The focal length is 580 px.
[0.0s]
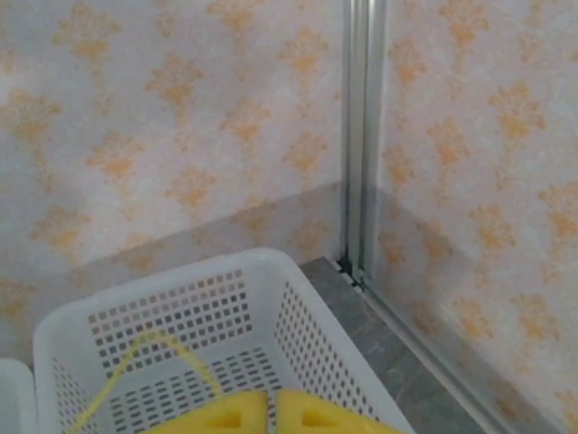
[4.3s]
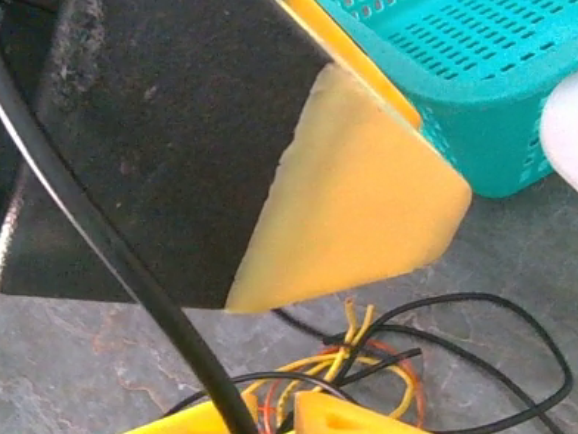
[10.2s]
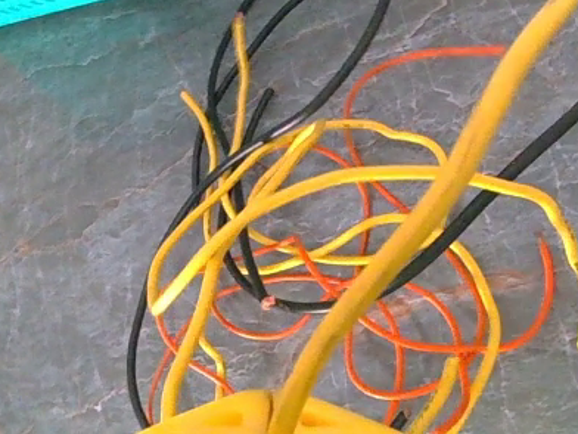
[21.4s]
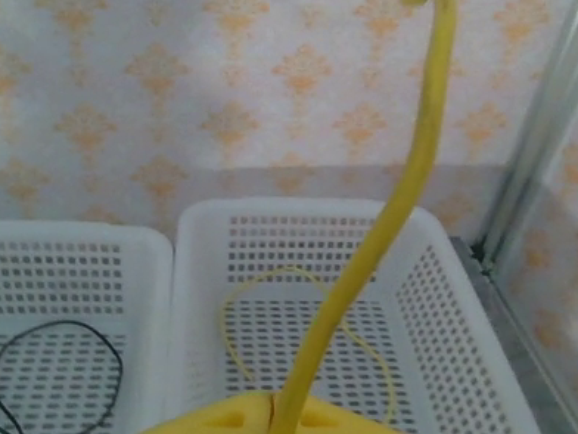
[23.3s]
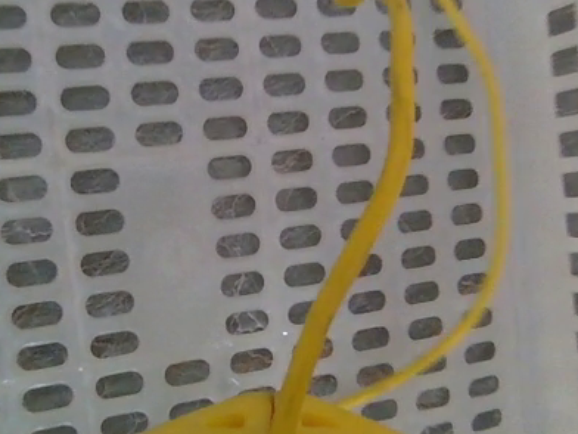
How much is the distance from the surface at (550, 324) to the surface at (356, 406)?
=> 5.8 cm
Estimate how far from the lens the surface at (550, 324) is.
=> 15.7 cm
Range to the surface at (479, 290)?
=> 15.9 cm
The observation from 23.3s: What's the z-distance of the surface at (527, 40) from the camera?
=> 15.2 cm
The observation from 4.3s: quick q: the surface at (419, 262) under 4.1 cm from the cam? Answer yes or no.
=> no
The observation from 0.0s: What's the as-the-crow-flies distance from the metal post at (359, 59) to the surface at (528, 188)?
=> 22.9 cm
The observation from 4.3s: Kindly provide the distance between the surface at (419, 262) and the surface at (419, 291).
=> 20.9 cm
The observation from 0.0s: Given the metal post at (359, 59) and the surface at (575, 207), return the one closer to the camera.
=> the surface at (575, 207)
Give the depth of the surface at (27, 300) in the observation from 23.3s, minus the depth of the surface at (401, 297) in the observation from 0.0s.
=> -62.3 cm
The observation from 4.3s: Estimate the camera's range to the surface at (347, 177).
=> 7.4 cm
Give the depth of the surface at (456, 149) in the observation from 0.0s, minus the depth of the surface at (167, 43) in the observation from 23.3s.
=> 43.6 cm
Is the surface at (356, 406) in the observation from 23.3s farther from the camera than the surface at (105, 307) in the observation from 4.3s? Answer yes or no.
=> no
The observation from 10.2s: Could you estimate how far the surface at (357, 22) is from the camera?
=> 20.7 cm
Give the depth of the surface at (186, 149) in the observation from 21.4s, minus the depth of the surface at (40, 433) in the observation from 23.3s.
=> 47.3 cm
